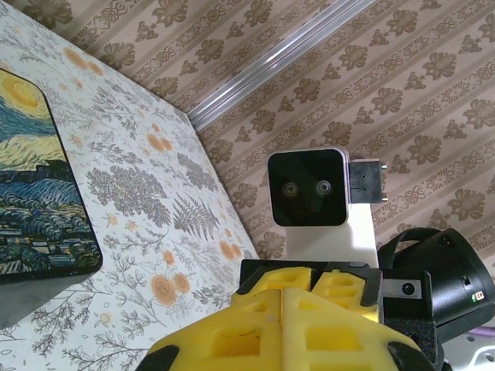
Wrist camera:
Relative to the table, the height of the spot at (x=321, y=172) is 25.1 centimeters.
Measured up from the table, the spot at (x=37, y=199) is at 8.6 centimeters.
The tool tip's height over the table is 22.6 centimeters.
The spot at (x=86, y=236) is 8.6 centimeters above the table.
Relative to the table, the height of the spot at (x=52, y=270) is 8.6 centimeters.
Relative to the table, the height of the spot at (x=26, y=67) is 0.0 centimeters.
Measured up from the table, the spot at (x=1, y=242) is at 8.6 centimeters.
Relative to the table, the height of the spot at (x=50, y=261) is 8.6 centimeters.
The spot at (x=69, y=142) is 0.0 centimeters above the table.
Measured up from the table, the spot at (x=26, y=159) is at 8.6 centimeters.
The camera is 26.1 centimeters above the table.
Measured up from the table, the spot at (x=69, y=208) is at 8.6 centimeters.
